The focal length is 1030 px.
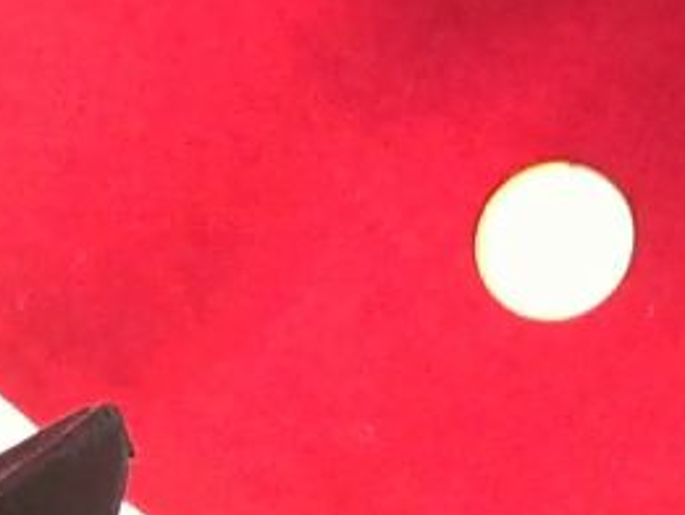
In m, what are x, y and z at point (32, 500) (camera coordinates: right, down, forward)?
(-0.035, 0.028, 0.119)

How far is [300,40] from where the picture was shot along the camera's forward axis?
257mm

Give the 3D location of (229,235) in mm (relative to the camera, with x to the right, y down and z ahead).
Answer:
(-29, -6, 271)

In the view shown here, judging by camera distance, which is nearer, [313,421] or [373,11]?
[373,11]

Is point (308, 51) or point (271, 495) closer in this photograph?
point (308, 51)

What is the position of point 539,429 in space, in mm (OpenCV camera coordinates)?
(57, 50, 291)

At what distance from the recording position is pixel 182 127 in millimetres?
262

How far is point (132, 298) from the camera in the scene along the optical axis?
0.903 feet

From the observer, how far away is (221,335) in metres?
0.279

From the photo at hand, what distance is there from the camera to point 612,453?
295mm

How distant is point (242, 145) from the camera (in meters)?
0.265

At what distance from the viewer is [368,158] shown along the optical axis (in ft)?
0.874

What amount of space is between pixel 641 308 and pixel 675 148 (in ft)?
0.150

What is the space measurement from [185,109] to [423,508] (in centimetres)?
13.1

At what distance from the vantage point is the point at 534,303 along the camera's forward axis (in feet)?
0.916

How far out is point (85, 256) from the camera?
27.2 cm

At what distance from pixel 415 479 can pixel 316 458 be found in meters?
0.030

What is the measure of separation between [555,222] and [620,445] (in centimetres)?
7.2

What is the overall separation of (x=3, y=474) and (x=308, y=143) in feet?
0.523

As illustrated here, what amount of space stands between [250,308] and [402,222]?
4.7 cm

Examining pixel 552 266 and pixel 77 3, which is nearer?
pixel 77 3
